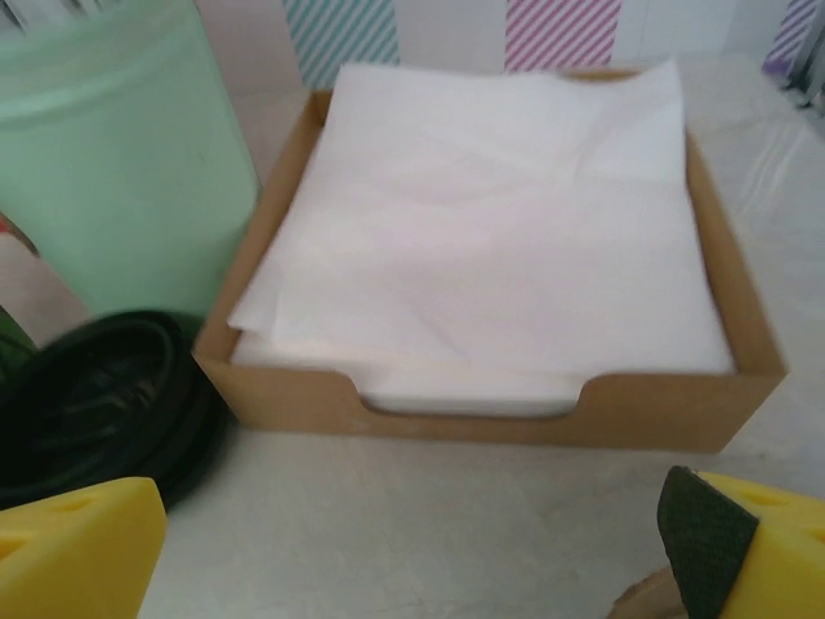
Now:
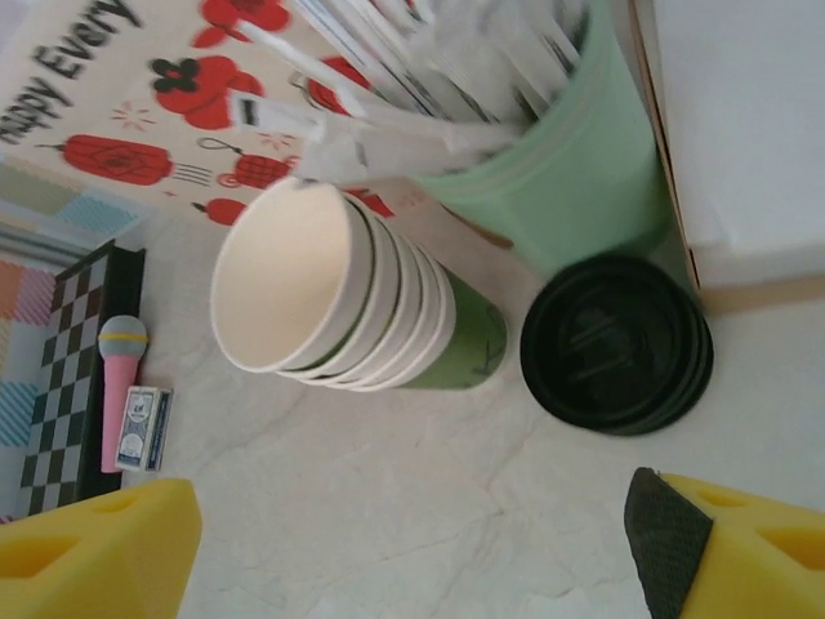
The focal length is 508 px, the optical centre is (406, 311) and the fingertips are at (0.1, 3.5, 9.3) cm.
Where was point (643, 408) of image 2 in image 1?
[86, 470]
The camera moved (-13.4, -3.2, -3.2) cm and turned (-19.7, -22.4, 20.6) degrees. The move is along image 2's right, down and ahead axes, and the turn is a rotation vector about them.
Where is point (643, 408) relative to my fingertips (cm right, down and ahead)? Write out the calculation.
In image 1: (86, 470)
Lens distortion: small
Without the rotation = (86, 470) rotated by (19.7, 22.4, -20.6) degrees = (359, 335)
Disparity in x = 359 - 643 = -284 px
Pixels from centre = 359 - 406 = -47 px
Depth = (focal length * move right - pixels from centre * move ahead) / disparity = (508 * (-13.4) - (-47) * (-3.2)) / (-284) = (-6807.2 - 150.4) / (-284) = -6957.6 / (-284) = 24.5 cm
Right of the camera = (x - centre x) * depth / focal length = (643 - 406) * 24.5 / 508 = 11.4 cm
Down from the camera = (y - centre y) * depth / focal length = (408 - 311) * 24.5 / 508 = 4.7 cm
From the fingertips = (right, down, depth) - fingertips = (11.4, 4.7, 24.5) - (0.1, 3.5, 9.3) = (11.3, 1.2, 15.2) cm
Would the fingertips close on that exact spot? no
